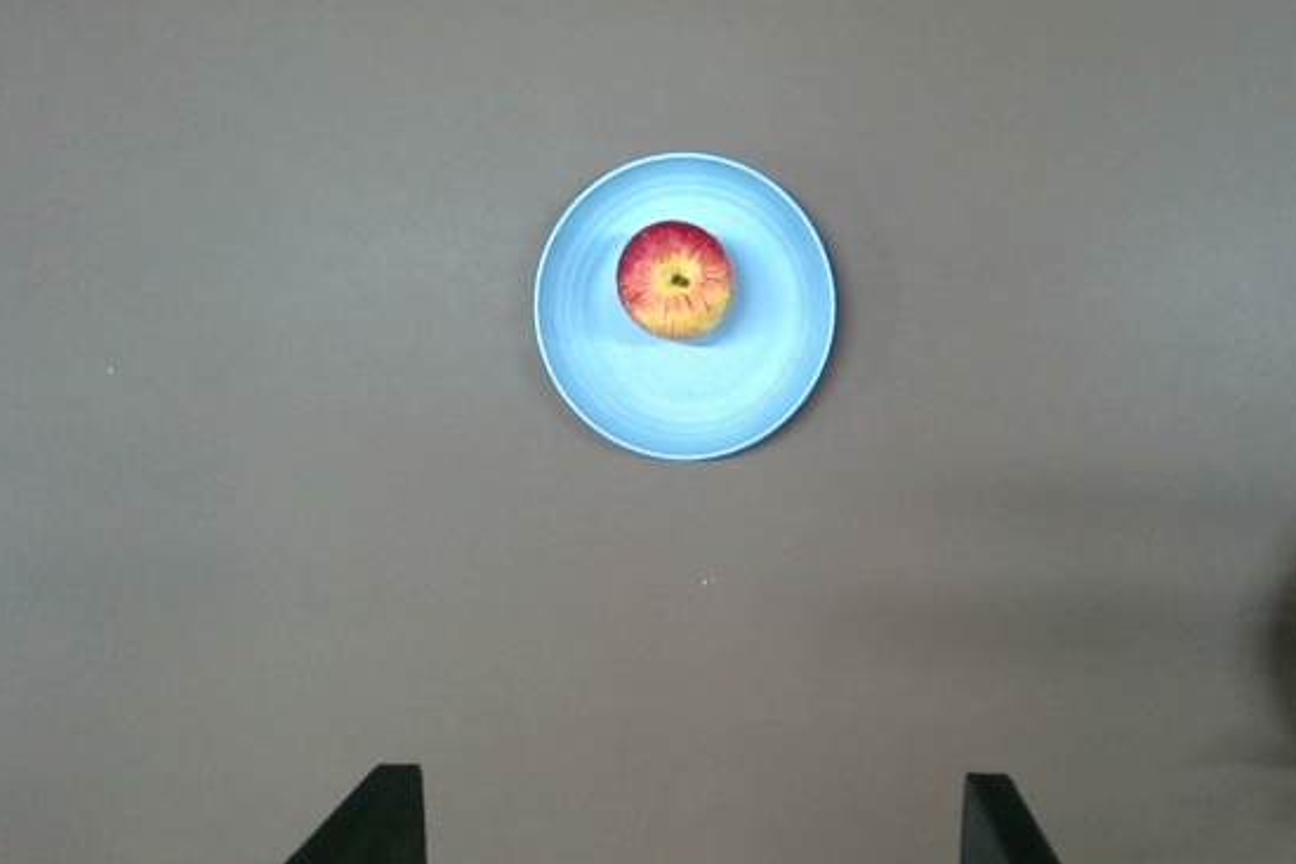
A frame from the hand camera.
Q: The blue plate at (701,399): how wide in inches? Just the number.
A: 7.9
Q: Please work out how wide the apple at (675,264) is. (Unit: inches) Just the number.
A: 2.9
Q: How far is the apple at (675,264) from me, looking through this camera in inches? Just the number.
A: 22.0
